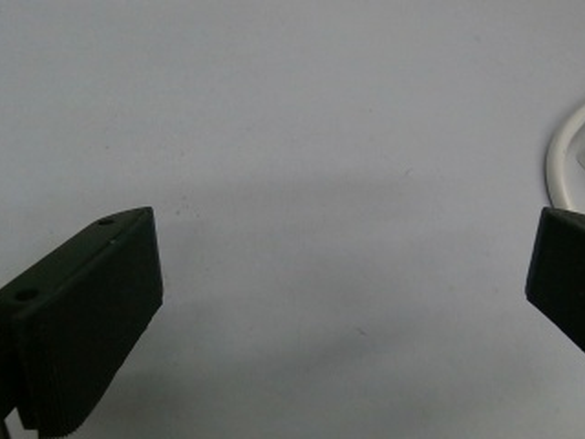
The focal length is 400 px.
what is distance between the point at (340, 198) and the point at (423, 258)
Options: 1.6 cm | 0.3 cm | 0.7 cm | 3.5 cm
3.5 cm
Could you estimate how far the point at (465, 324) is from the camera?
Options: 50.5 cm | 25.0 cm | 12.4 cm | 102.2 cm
12.4 cm
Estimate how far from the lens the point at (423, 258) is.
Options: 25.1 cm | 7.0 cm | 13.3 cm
13.3 cm
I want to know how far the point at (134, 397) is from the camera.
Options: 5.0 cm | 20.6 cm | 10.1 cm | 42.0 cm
10.1 cm
